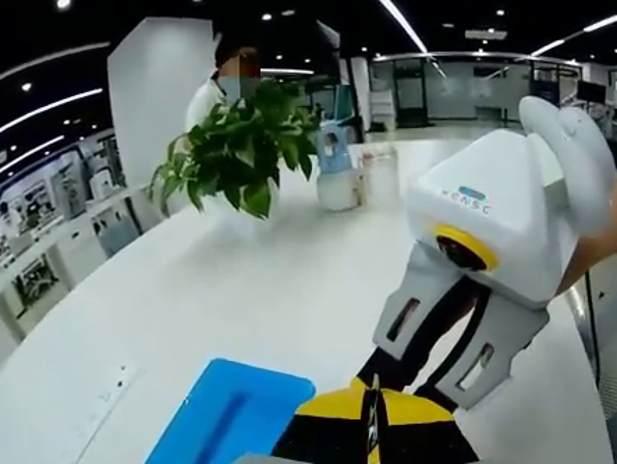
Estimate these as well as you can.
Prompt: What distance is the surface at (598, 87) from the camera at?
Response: 207.9 cm

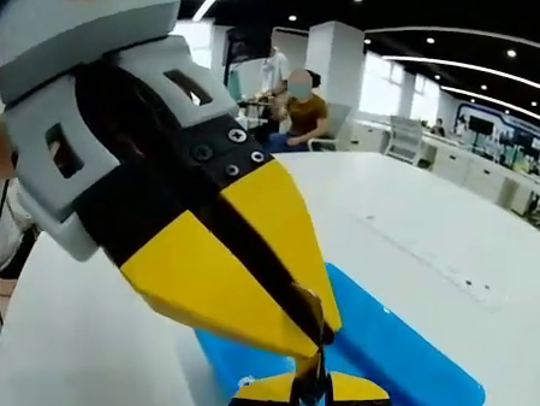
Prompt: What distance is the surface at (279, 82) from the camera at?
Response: 217.0 cm

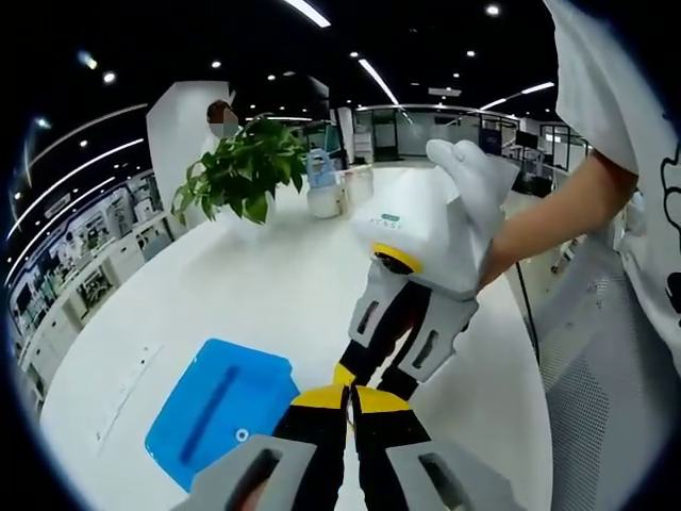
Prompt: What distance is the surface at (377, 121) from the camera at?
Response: 454.5 cm

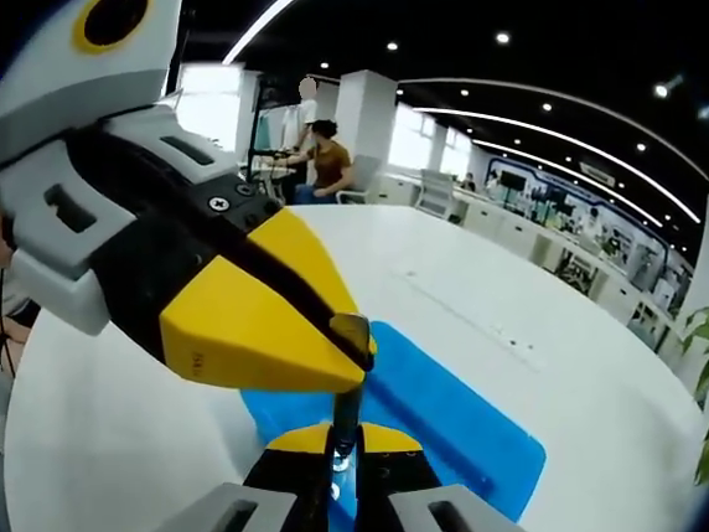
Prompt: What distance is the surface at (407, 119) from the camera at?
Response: 479.3 cm

